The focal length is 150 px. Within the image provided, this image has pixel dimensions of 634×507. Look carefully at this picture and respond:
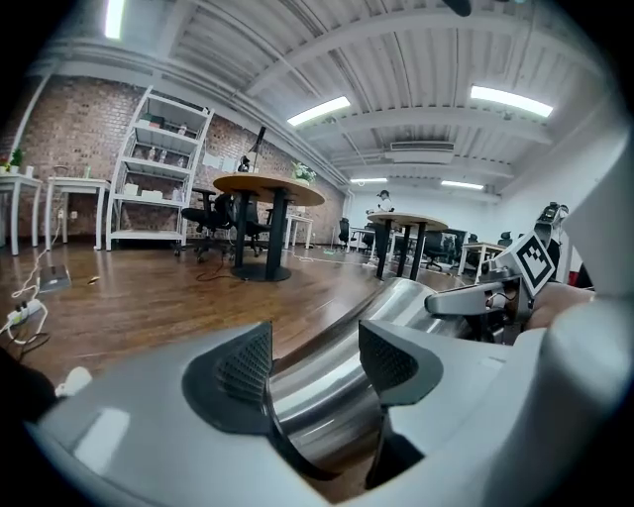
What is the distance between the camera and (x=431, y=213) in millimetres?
4209

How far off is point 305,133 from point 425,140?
9.427 ft

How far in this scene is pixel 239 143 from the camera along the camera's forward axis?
7.730 feet

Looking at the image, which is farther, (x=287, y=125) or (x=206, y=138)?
(x=287, y=125)

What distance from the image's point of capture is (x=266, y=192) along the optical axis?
3.987ft

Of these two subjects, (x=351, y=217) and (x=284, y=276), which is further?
(x=351, y=217)

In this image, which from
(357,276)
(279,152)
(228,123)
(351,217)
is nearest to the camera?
(357,276)

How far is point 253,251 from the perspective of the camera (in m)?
2.34

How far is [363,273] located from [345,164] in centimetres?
387.8

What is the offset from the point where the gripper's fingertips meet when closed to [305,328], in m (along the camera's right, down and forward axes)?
(-0.057, 0.301, 0.515)

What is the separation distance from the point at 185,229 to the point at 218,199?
0.70 m

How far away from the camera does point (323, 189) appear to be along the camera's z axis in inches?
197.96

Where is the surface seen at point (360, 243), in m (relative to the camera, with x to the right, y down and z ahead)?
(1.722, -0.259, 5.786)

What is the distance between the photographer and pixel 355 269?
205.4 centimetres

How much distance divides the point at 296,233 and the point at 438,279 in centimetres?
353.5

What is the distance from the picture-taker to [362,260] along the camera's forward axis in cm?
300.6

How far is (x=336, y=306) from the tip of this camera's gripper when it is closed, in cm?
83.7

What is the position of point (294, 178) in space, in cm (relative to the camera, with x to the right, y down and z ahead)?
(-16.5, -53.7, 106.2)

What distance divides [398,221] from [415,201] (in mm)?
3950

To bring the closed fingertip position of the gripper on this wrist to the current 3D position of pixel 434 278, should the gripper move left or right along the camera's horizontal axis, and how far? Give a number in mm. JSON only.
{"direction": "right", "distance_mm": 1923}

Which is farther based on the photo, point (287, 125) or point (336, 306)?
point (287, 125)

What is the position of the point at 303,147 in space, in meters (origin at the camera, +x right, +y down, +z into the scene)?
(-0.324, -2.573, 3.310)

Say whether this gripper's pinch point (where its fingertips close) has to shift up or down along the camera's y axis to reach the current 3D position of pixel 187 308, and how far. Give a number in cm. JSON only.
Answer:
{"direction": "down", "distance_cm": 22.9}

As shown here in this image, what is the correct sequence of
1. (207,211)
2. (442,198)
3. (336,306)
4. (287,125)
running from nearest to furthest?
(336,306) < (207,211) < (287,125) < (442,198)

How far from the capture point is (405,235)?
1.88m

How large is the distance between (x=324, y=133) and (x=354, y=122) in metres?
0.71

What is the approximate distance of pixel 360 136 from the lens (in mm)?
3104
